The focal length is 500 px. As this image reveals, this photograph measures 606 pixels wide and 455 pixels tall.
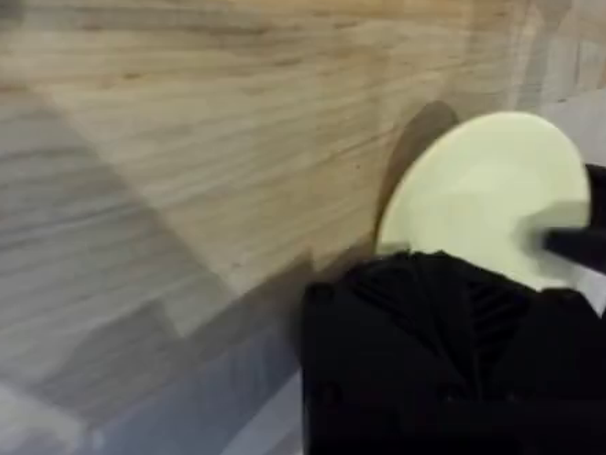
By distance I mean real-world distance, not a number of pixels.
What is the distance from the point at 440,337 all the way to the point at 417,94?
0.347 ft

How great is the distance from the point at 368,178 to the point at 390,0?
63mm

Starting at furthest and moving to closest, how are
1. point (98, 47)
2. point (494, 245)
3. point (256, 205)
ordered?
point (494, 245) > point (256, 205) > point (98, 47)

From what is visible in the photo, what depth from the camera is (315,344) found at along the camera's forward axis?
143 millimetres

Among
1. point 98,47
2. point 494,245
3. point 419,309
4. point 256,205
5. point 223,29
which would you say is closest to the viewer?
point 98,47

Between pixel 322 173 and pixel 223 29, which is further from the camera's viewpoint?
pixel 322 173

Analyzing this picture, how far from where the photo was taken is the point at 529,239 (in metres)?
0.22

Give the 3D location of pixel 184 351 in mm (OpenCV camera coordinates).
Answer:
(-31, 32, 129)

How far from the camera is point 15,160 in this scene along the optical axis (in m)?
0.09

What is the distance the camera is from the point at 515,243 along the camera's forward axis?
0.21 m

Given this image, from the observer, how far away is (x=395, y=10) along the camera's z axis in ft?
0.60

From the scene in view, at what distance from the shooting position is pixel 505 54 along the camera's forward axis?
0.28 m

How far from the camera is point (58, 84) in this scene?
0.09 metres

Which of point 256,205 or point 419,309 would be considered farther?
point 419,309

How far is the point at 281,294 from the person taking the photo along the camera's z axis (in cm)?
15.8

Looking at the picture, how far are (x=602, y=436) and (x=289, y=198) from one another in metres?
0.10

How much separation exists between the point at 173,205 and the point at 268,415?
0.273 ft

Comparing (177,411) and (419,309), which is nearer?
(177,411)

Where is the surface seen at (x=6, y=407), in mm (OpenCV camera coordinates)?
(-57, 34, 94)

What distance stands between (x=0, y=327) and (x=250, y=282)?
68mm

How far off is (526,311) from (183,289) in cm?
10.6

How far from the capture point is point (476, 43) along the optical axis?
0.818ft

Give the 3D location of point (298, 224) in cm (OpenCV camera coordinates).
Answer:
(-0.1, -0.1, 15.9)
